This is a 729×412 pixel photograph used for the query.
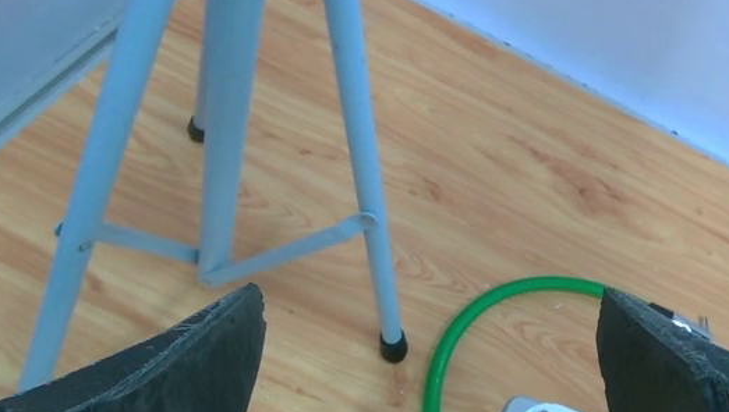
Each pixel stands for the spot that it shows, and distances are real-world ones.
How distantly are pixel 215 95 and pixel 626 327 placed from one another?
210mm

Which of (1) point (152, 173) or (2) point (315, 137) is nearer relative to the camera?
(1) point (152, 173)

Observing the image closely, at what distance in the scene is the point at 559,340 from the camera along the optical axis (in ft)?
1.526

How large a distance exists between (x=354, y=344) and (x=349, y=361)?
13 millimetres

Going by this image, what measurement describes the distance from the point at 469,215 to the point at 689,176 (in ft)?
0.954

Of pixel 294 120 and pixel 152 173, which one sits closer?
pixel 152 173

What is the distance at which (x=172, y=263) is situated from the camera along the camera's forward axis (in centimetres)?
42.9

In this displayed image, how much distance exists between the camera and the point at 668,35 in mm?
615

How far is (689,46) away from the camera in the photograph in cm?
61.3

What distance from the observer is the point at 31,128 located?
0.466 metres

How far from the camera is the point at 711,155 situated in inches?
26.04

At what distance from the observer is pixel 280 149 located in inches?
20.13

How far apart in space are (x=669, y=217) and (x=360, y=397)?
0.378 m

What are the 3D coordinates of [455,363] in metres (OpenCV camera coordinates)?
(0.067, 0.116, 0.432)

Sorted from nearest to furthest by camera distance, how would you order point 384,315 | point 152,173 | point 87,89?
point 384,315 < point 152,173 < point 87,89

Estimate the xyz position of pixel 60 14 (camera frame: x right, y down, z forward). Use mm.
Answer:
(-240, -153, 517)

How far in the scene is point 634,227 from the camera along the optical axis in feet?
1.839

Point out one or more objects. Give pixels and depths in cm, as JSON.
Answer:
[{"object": "tripod", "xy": [230, 102], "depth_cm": 27.8}]
